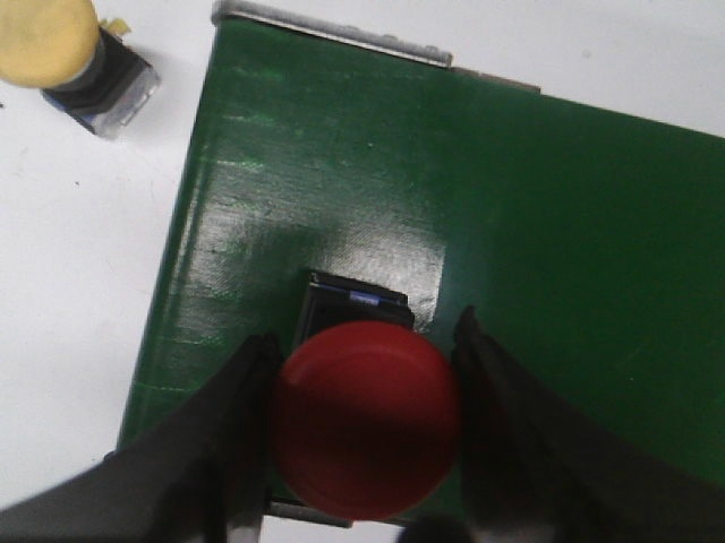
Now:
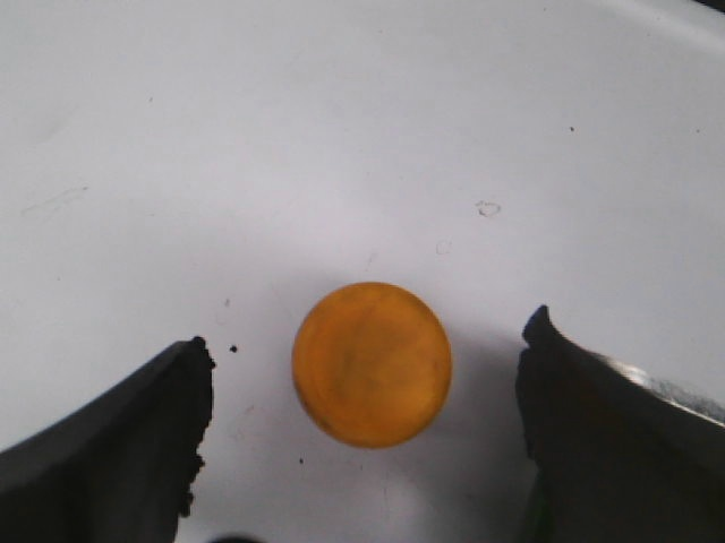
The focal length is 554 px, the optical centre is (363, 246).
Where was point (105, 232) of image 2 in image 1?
out of view
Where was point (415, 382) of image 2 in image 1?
[61, 34]
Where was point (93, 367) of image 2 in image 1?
out of view
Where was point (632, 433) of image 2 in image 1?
on the gripper
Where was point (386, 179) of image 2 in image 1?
out of view
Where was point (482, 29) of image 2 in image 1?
out of view
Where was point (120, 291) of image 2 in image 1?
out of view
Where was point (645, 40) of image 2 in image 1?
out of view
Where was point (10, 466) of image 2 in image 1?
on the gripper
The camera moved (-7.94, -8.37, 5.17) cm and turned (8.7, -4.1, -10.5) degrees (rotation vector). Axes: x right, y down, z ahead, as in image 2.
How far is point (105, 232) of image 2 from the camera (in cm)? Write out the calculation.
Match in image 1: out of view, so can't triangulate
Depth ≈ 20.7 cm
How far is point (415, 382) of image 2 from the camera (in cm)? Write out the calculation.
Match in image 1: (61, 34)
Lens distortion: small
With the camera's turn undone = (61, 34) rotated by (-8.7, 4.1, 10.5) degrees = (156, 88)
Shift in y = 88 - 382 = -294 px
Pixels from centre = 88 - 246 = -158 px
Depth = (focal length · move down - pixels from centre · move ahead) / shift = (554 · (-8.37) - (-158) · 5.17) / (-294) = (-4636.98 - (-816.86)) / (-294) = -3820.12 / (-294) = 13.0 cm
